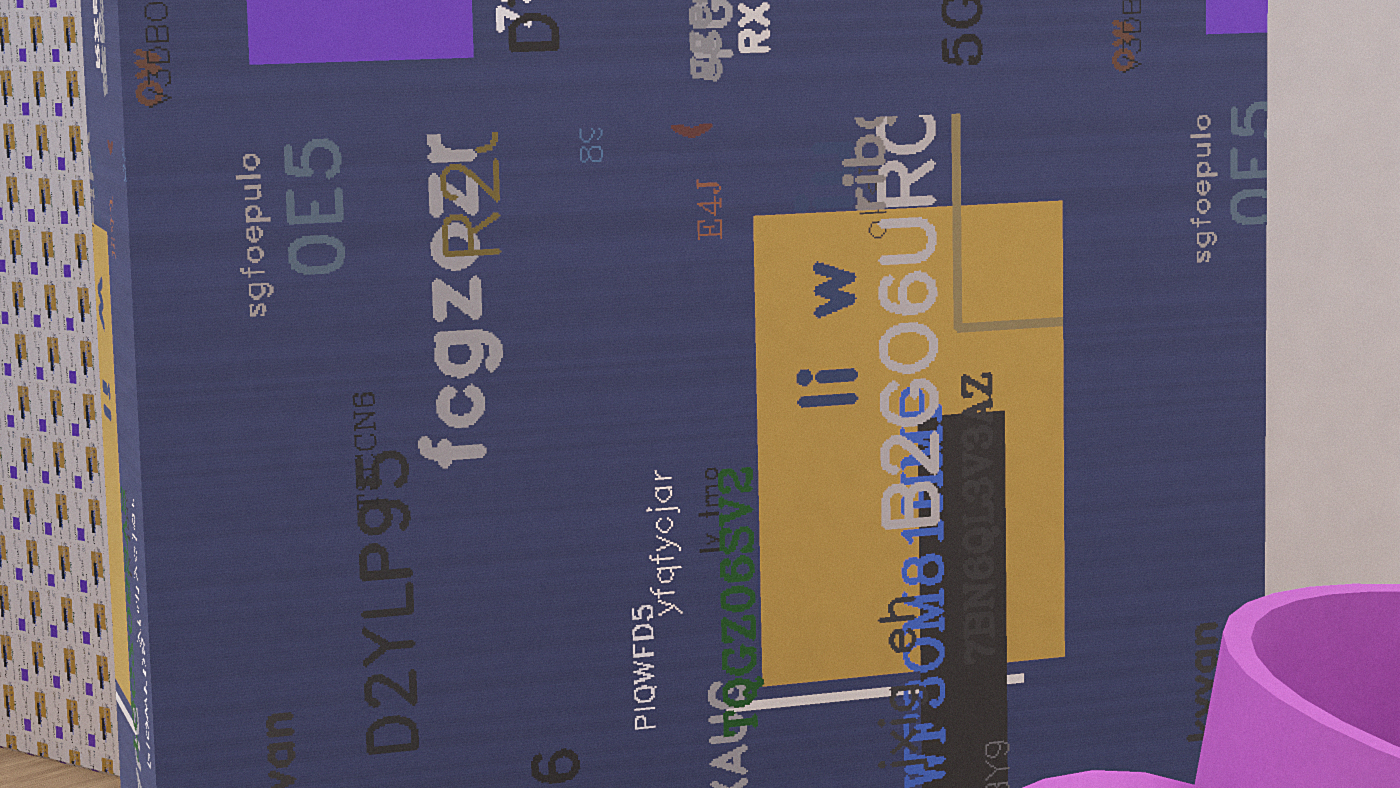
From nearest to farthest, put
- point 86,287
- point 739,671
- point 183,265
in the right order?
point 183,265, point 739,671, point 86,287

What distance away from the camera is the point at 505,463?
21.19 inches

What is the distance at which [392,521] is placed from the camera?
20.99 inches

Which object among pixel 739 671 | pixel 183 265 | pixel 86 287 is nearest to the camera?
pixel 183 265

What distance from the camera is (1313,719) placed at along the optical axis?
29.9 centimetres

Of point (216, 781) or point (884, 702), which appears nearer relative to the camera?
point (216, 781)

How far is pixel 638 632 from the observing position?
1.805 ft

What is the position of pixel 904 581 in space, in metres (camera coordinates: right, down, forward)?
(0.038, 0.035, 0.565)

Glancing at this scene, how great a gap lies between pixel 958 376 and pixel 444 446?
0.325 ft

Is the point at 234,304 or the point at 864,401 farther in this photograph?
the point at 864,401

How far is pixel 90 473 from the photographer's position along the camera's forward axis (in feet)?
11.22

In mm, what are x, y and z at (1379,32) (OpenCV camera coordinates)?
(815, -434, 3604)

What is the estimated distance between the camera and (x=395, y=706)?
0.54 metres

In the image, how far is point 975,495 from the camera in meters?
0.57

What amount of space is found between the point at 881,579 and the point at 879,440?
0.03 meters

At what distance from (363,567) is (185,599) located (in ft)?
0.10

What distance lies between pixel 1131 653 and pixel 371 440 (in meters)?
0.16

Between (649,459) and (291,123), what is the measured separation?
3.52 inches

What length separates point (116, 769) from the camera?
3457mm

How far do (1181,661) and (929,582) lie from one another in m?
0.06

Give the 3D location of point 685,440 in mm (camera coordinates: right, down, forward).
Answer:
(-3, 8, 548)

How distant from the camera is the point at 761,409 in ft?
1.81

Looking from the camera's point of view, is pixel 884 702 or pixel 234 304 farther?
pixel 884 702
